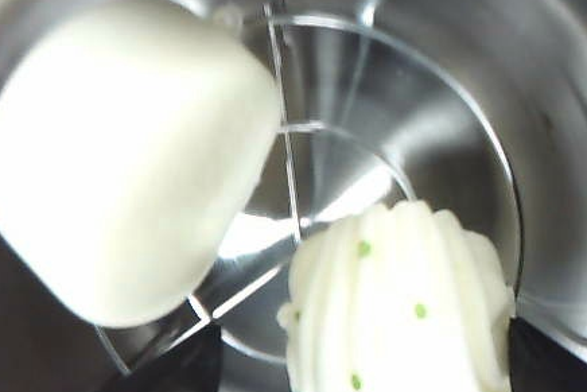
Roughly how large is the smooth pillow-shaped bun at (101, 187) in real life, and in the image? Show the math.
Actual span ≈ 6.1 cm
Endpoints: (46, 286), (197, 16)
Apparent span = √((197 − 46)² + (286 − 16)²) = 309 px
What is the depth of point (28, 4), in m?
0.121
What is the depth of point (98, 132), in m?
0.103
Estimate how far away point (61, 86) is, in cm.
10.4
